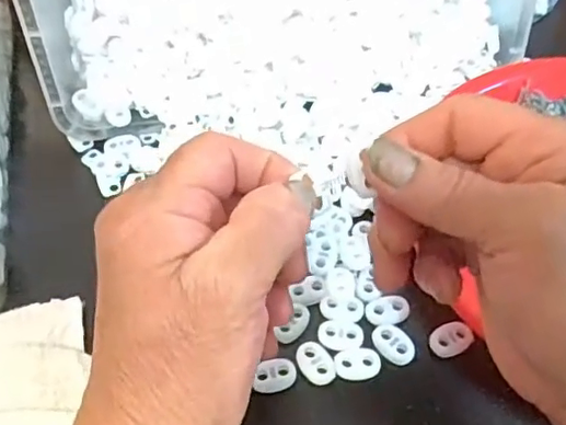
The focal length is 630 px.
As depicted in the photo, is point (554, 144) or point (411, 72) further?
point (411, 72)

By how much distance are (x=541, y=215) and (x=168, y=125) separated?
24.9 cm

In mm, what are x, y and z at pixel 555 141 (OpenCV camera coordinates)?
(89, -23, 206)

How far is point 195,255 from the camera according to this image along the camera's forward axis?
190mm

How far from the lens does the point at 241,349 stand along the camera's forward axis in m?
0.194

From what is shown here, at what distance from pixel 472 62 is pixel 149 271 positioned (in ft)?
0.981

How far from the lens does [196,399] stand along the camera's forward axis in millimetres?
189

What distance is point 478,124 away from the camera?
223mm

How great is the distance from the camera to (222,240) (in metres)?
0.195

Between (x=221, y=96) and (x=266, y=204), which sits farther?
(x=221, y=96)

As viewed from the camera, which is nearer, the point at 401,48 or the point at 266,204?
the point at 266,204

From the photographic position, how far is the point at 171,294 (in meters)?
0.187

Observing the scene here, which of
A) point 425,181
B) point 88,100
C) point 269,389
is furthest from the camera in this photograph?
point 88,100

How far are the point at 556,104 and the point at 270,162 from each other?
25.1 cm

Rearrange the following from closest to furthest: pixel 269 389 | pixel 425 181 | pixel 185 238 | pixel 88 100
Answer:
pixel 185 238 → pixel 425 181 → pixel 269 389 → pixel 88 100

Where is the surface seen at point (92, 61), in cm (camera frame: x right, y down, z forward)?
(-12.0, -9.5, 39.9)

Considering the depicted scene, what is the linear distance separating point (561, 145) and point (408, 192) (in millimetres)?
51

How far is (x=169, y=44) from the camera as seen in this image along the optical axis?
39.9 centimetres

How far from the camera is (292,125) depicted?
1.281 ft

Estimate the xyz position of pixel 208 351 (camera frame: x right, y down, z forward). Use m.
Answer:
(-0.022, 0.041, 0.189)

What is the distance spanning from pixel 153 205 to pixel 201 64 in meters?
0.224

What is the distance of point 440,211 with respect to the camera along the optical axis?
215 millimetres
